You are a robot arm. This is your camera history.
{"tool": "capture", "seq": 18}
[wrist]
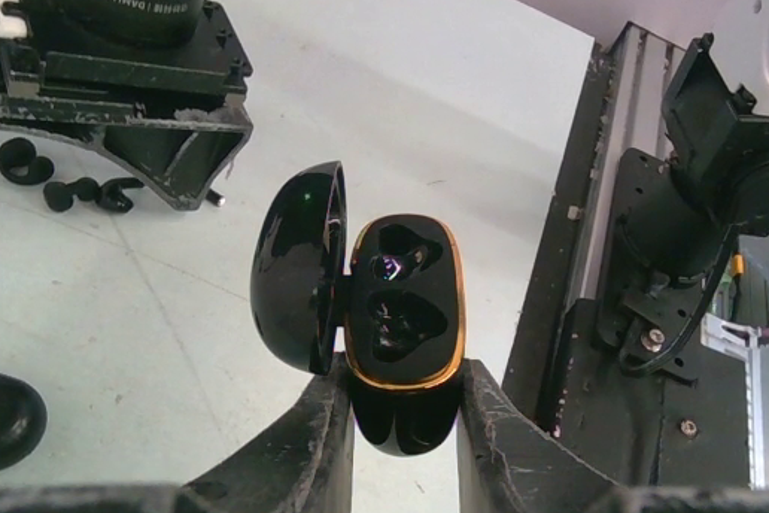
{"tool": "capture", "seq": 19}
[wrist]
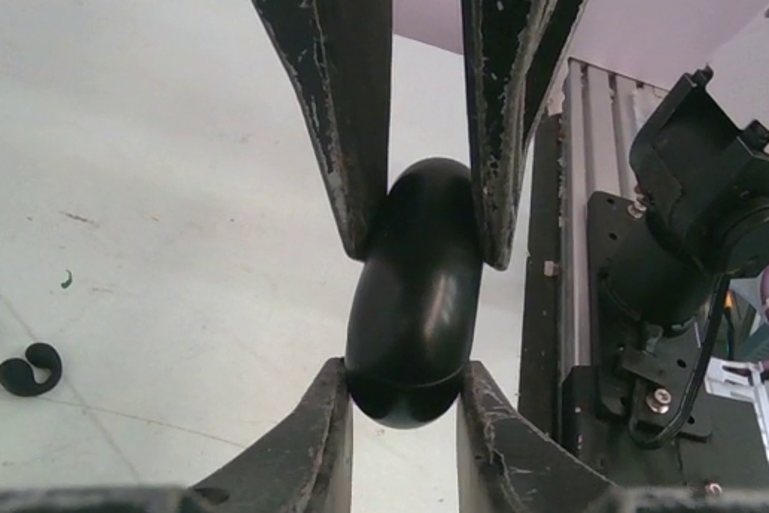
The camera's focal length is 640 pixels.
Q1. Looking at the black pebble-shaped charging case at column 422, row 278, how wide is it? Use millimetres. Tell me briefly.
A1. That'd be about 24 millimetres.

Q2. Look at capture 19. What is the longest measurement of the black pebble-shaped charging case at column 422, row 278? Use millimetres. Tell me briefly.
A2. Somewhere around 60 millimetres.

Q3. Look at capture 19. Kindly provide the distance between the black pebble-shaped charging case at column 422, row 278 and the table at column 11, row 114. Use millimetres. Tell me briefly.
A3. 398 millimetres or so.

